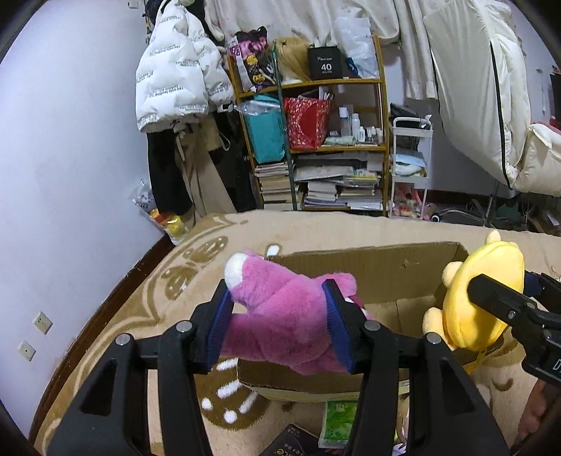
### How far away does the spot at column 415, row 96 sit from the point where this was shot?
A. 75.7 cm
B. 146.1 cm
A

### Which is the more distant of the spot at column 125, row 265 and the spot at column 303, row 84?
A. the spot at column 125, row 265
B. the spot at column 303, row 84
A

### I need to know which of the spot at column 418, row 148 and the spot at column 258, row 252 is farther from the camera.
A. the spot at column 258, row 252
B. the spot at column 418, row 148
B

### Depth to the spot at column 135, row 296, please.
A. 38.5 cm
B. 76.3 cm
C. 150.9 cm
D. 19.5 cm
A

### Checking: how far is the spot at column 166, row 194 from my camera right now?
A. 18.1 cm
B. 55.5 cm
C. 31.7 cm
D. 97.1 cm
D

### Not the pixel distance, the real one: how far is the spot at column 125, row 265 from the spot at column 303, row 84?
A. 251.2 cm
B. 934.3 cm
C. 484.4 cm
D. 130.2 cm
D

### Any idea how far the spot at column 135, row 296 is from the spot at column 418, row 148?
A. 143.5 cm
B. 265.1 cm
A

